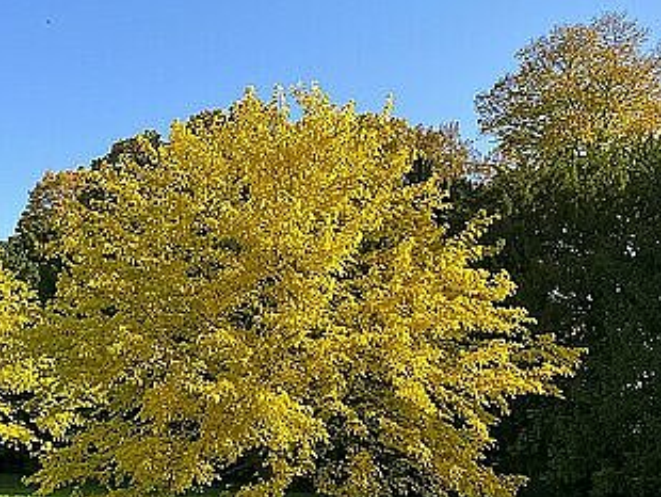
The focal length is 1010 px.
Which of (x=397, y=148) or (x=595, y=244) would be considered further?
(x=595, y=244)

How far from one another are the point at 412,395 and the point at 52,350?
4216 mm

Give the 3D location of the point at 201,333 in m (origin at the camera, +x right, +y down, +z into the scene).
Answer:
(-1.40, 0.93, 10.93)

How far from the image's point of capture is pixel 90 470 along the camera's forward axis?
36.7ft

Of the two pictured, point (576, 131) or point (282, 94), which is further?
point (576, 131)

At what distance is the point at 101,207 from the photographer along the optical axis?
42.7 ft

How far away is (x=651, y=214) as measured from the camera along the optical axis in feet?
63.0

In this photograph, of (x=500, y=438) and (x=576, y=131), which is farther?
(x=576, y=131)

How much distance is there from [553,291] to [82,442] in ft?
36.4

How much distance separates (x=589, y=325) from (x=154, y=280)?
35.0ft

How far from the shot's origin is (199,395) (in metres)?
10.4

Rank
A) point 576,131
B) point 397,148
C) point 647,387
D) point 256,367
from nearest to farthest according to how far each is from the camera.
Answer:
point 256,367 → point 397,148 → point 647,387 → point 576,131

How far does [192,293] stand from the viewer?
10940mm

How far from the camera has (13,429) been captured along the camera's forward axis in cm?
1792

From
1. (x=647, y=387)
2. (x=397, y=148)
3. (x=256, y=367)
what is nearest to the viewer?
(x=256, y=367)

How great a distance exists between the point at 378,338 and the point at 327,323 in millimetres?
549

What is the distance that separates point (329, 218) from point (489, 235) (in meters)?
10.1

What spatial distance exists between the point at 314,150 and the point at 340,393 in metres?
2.73

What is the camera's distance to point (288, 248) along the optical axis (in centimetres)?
1055

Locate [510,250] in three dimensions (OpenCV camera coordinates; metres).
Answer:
(3.48, 0.07, 20.31)

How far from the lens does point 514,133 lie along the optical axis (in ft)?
89.6

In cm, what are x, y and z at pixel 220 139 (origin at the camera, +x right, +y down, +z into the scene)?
(-125, -123, 1154)

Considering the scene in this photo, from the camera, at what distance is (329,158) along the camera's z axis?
1148cm
